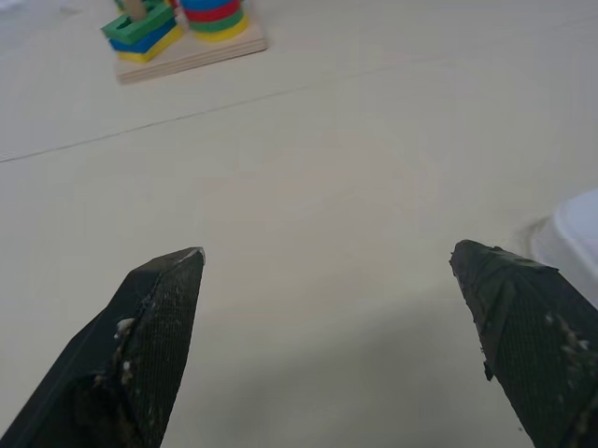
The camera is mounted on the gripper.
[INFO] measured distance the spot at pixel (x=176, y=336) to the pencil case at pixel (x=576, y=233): 0.170 meters
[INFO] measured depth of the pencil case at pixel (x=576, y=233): 0.161 meters
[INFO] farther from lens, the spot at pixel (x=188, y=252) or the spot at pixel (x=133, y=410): The spot at pixel (x=188, y=252)
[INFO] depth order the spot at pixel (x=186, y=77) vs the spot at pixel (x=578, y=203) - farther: The spot at pixel (x=186, y=77)
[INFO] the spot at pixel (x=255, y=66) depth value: 0.316 meters
